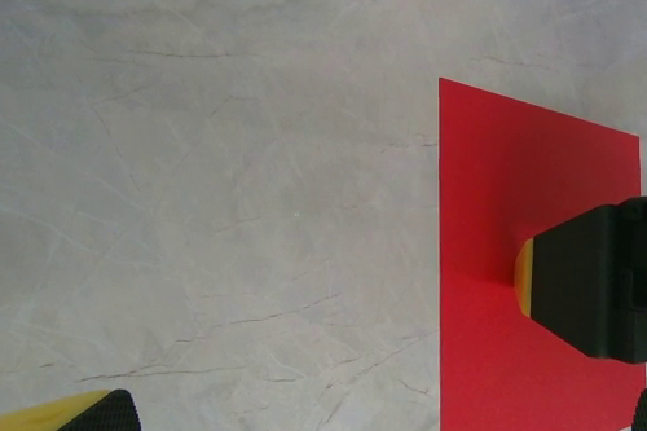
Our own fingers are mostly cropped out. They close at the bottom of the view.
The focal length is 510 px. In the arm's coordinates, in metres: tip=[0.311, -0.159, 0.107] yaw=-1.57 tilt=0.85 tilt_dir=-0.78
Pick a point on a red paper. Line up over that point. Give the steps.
Red paper: at (523, 166)
Going straight down, the gripper lands at: (205, 358)
Gap right in the picture ≈ 0.164 m
Gap up in the picture ≈ 0.083 m
Picture right, in the arm's axes = (cos(yaw), sin(yaw)) = (cos(-1.57), sin(-1.57)) = (0.001, -1.000)
Picture up, in the arm's axes = (-sin(yaw), cos(yaw)) = (1.000, 0.001)
Move = gap right * picture right + gap up * picture up = 0.164 * (0.001, -1.000) + 0.083 * (1.000, 0.001) = (0.083, -0.164) m
Target = tip + move = (0.311, -0.159) + (0.083, -0.164) = (0.394, -0.323) m
Length of the move = sqrt(0.083^2 + (-0.164)^2) = 0.184 m
Lined up before the move (within 0.02 m)? 0.184 >= 0.02, so no
